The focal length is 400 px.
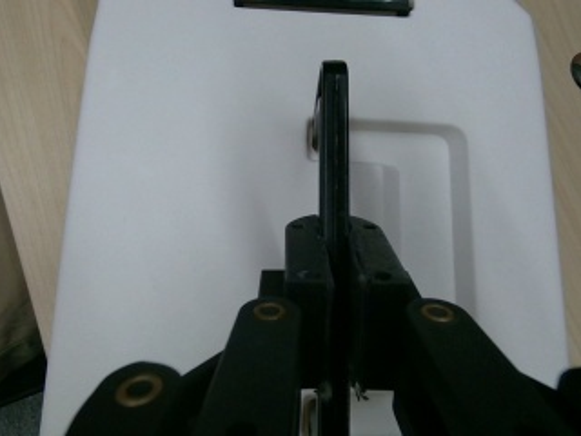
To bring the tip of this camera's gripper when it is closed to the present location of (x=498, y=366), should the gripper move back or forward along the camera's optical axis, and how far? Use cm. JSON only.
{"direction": "back", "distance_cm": 5.6}

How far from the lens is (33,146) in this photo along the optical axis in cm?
28.0

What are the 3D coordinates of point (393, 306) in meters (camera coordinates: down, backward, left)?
(0.016, -0.074, -0.019)

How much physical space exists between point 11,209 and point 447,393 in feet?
1.00

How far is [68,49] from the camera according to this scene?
0.983 ft

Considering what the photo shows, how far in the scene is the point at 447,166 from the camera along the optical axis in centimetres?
15.1

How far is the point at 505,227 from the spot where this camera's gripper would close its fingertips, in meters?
0.07

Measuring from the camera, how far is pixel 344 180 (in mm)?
90

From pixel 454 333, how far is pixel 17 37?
0.36 meters

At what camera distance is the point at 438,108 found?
0.15m

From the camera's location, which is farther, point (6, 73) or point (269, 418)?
point (6, 73)

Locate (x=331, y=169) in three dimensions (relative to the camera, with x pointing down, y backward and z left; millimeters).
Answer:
(-11, -90, -9)

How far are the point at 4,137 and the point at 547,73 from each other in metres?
0.46

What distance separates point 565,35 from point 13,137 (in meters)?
0.49

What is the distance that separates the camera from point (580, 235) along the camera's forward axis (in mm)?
335

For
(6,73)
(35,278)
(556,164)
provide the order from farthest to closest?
(556,164) > (6,73) > (35,278)

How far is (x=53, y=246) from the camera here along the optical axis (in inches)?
10.56

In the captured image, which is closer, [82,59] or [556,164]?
[82,59]

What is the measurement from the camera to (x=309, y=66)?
5.85 inches

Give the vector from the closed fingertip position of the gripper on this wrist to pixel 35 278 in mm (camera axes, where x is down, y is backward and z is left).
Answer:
(34, -150, 179)

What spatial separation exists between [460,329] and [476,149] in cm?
10.3

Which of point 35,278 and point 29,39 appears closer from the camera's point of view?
point 35,278

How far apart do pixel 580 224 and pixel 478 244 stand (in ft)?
0.88

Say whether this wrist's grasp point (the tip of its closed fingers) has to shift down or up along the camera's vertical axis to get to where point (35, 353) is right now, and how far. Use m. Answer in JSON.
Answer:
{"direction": "down", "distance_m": 0.125}

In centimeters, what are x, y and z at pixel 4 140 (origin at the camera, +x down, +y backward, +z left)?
(-5.5, -27.7, 20.3)

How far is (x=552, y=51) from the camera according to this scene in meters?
0.38

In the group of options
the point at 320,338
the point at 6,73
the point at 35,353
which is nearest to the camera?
the point at 320,338
